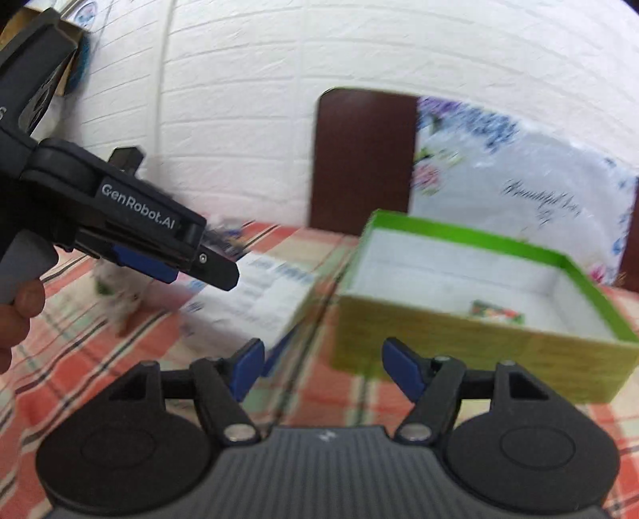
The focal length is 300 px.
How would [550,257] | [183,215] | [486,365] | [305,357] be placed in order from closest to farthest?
1. [183,215]
2. [486,365]
3. [305,357]
4. [550,257]

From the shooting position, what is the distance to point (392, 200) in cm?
45.3

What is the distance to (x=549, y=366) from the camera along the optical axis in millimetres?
151

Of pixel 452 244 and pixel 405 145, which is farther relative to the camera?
pixel 405 145

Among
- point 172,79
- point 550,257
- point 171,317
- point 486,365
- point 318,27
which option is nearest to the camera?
point 486,365

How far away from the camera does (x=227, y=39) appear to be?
1.352ft

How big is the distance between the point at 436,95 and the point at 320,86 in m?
0.19

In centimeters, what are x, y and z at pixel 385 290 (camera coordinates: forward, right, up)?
(32.3, 6.4, -1.7)

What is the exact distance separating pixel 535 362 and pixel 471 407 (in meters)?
0.05

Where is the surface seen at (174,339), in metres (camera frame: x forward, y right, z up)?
(0.219, -0.126, -0.053)

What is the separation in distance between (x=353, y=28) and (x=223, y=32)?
0.842 ft

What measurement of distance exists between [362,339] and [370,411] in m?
0.05

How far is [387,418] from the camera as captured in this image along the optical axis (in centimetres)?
17.3

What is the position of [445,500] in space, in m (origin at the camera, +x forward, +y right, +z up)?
(0.036, 0.020, -0.037)

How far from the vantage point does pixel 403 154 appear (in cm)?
42.1

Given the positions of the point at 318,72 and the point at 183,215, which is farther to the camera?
the point at 318,72

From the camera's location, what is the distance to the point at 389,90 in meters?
0.40

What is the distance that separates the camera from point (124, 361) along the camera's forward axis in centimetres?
18.7

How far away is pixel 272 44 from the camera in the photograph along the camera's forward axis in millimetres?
405

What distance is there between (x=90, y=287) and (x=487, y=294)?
469 mm

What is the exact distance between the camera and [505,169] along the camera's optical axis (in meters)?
0.38

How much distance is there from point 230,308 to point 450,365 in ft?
0.53

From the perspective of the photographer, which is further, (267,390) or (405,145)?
(405,145)
